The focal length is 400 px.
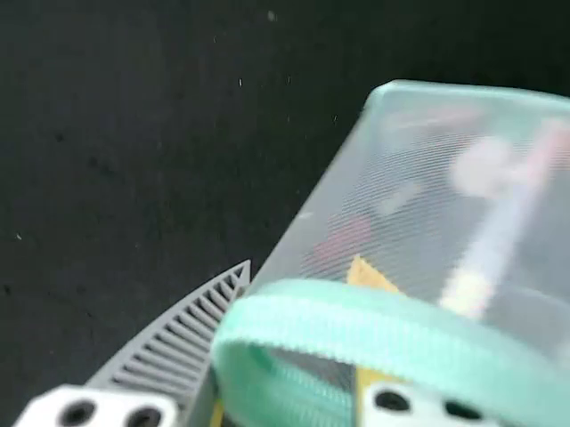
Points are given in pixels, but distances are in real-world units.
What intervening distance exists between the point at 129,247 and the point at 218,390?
0.204 meters

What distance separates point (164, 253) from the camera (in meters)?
0.277

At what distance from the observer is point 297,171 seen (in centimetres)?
26.6

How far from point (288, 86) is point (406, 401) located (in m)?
0.220

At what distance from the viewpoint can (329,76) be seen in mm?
260

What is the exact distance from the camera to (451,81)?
0.257 meters

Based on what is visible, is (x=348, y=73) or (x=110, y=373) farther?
(x=348, y=73)

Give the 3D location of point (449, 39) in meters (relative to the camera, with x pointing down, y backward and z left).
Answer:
(-0.105, -0.253, -0.108)

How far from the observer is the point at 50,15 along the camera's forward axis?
270 mm

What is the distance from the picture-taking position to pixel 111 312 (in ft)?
0.934

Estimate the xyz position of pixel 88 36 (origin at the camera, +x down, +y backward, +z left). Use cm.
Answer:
(-11.5, -27.1, 12.4)

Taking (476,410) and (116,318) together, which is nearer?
(476,410)

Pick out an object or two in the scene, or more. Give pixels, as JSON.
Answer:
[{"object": "pouch", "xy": [427, 205]}, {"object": "teal band", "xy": [374, 330]}, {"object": "white pen", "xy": [499, 231]}]

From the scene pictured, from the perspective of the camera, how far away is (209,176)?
27.1 centimetres

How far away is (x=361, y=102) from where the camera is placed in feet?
0.853

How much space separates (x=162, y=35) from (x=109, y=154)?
8.7 cm

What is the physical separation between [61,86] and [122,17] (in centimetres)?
6.3
